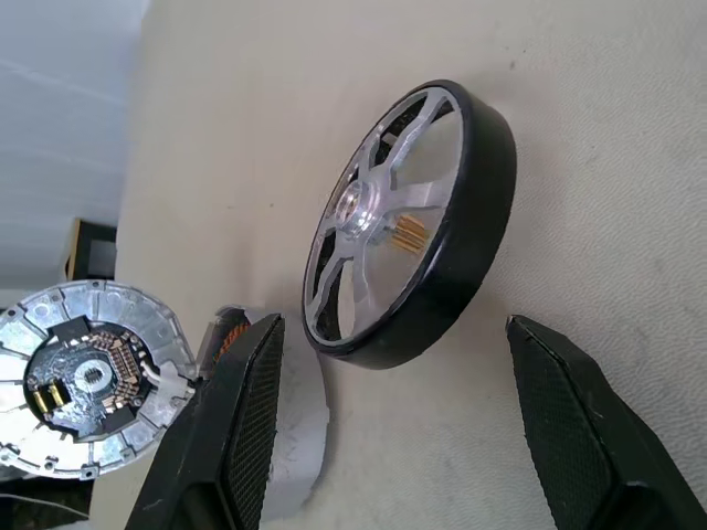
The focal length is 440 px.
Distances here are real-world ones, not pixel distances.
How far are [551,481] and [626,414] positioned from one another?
0.070ft

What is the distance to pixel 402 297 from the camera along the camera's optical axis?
0.093 metres

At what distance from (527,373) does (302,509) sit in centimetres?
14.1

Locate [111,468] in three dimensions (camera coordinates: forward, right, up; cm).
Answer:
(20.5, -11.3, -9.8)

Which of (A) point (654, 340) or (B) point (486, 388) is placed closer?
(A) point (654, 340)

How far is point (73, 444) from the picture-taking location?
0.658 ft

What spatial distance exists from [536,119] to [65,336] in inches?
8.48

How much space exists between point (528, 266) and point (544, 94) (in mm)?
49

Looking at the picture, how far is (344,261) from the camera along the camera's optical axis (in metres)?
0.136

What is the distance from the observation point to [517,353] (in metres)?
0.099

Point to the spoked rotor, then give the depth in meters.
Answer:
(411,223), 0.118 meters

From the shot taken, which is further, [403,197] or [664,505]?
[403,197]

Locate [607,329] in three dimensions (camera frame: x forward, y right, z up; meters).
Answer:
(0.101, 0.060, -0.015)

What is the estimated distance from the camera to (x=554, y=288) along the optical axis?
0.365 ft

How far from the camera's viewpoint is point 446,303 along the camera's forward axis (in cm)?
9.5

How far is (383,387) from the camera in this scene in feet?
0.521

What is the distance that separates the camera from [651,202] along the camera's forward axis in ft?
0.322

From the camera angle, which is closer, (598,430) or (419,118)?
(598,430)
